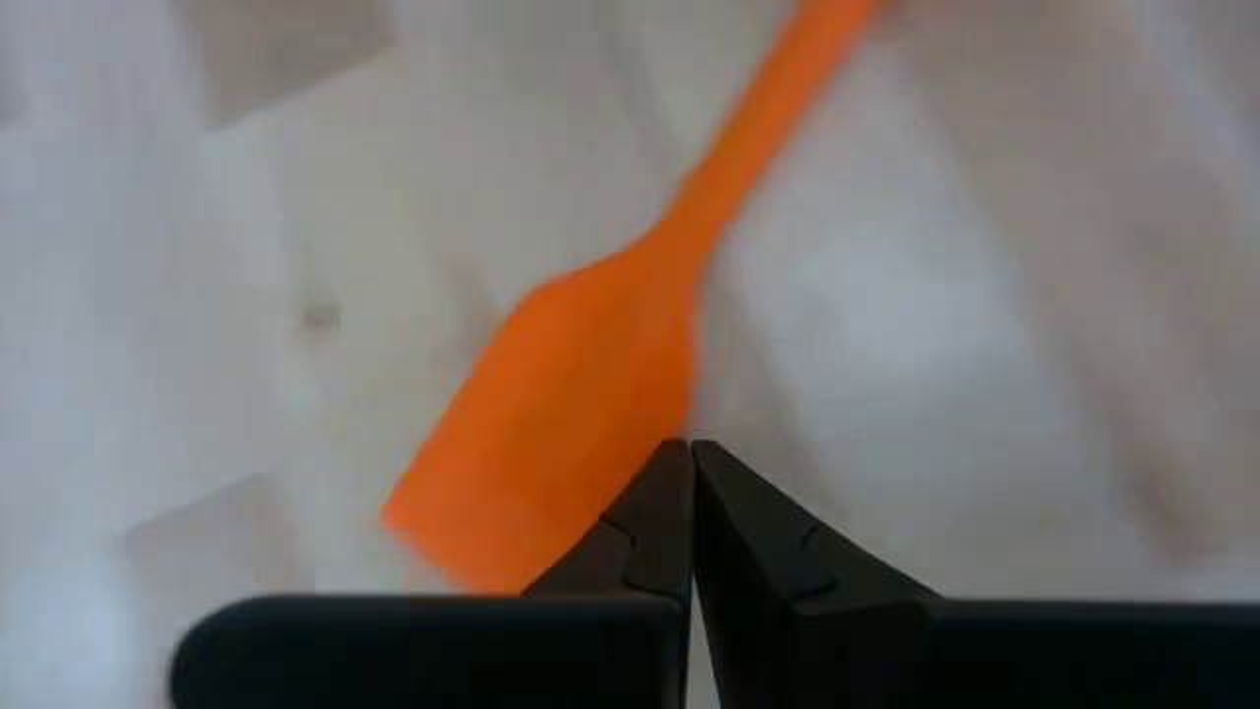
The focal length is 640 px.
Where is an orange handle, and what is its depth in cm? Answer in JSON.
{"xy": [819, 36], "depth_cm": 11.8}
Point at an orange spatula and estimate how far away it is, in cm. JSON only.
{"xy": [571, 400], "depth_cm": 11.5}
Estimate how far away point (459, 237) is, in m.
0.12
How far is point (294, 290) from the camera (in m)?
0.13
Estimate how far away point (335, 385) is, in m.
0.12
